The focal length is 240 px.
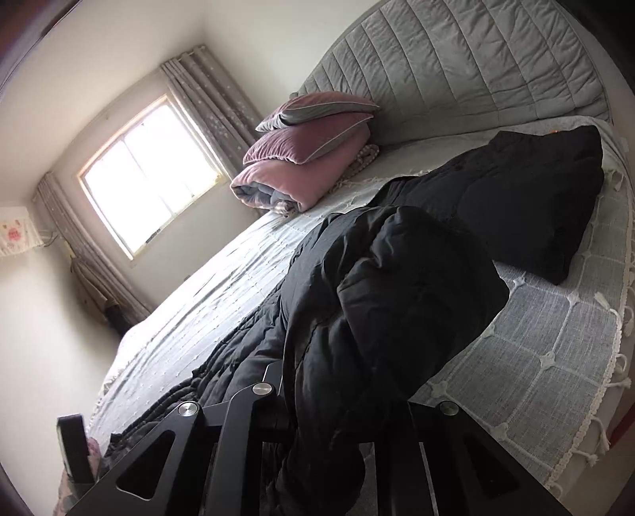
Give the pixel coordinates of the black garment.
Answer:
(536, 199)

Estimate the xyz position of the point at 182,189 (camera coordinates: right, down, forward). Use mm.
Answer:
(-1514, -993, 2274)

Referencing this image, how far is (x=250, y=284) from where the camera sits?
2.226ft

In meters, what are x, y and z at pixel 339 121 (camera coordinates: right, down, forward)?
(0.082, -0.655, 0.868)

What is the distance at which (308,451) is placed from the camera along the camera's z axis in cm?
6.3

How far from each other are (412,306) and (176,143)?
299.3cm

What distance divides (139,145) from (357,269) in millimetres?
3080

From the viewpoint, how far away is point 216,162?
224.2 centimetres

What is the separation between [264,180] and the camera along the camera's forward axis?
0.997 m

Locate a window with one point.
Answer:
[147, 175]

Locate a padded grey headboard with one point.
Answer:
[476,64]

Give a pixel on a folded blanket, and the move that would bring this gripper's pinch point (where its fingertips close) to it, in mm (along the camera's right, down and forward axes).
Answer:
(311, 182), offset (-32, -424, 802)

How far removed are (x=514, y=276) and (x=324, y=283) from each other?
10.25 inches

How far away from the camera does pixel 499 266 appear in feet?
0.803

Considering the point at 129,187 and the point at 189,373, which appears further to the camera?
the point at 129,187

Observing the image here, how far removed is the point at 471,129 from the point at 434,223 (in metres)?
0.915

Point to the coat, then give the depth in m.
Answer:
(377, 302), 0.077 m

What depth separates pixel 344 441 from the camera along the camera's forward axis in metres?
0.062

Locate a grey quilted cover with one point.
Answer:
(556, 349)

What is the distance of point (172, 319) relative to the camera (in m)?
0.913

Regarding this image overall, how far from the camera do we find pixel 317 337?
8.1 cm

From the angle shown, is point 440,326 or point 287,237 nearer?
point 440,326

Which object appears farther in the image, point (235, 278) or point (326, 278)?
point (235, 278)
